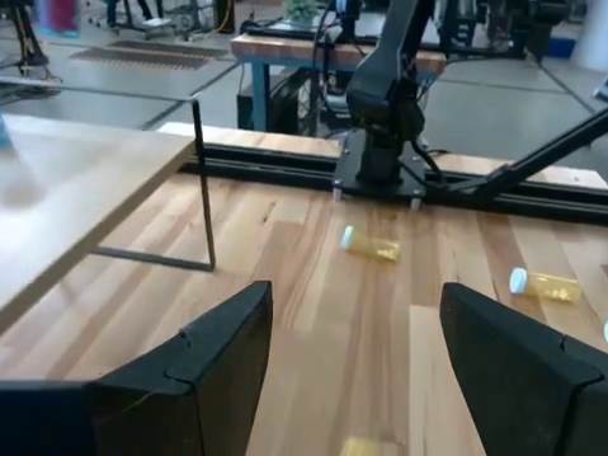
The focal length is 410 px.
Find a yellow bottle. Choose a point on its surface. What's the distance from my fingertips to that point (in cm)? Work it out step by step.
Where the fingertips would meet: at (365, 302), depth ≈ 11.0 cm
Yellow bottle: at (529, 283), depth ≈ 42.0 cm
Ahead = object depth − fingertip depth = 42.0 − 11.0 = 31.0 cm
Right of the fingertips ≈ 19.7 cm
Down from the fingertips ≈ 3.6 cm
Straight-line distance = √(ahead² + right² + down²) = √(31.0² + 19.7² + 3.6²) = 36.9 cm
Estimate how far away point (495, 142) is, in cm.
279.5
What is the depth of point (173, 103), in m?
3.071
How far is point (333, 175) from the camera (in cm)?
58.1
